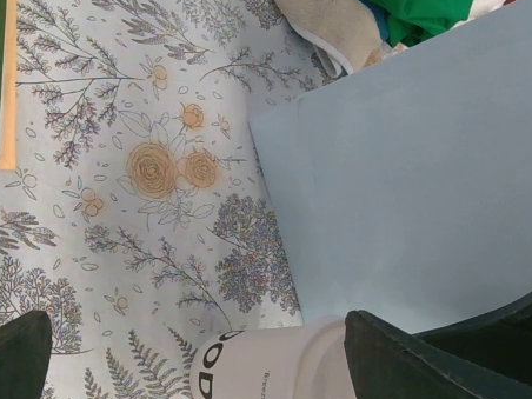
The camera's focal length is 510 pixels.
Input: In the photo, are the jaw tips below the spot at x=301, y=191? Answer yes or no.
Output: yes
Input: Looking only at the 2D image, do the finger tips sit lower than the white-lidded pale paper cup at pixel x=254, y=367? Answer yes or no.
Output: no
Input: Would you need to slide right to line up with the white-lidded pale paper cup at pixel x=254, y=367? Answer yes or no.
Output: yes
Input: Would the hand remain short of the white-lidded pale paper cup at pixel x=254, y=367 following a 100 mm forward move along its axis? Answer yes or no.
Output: no
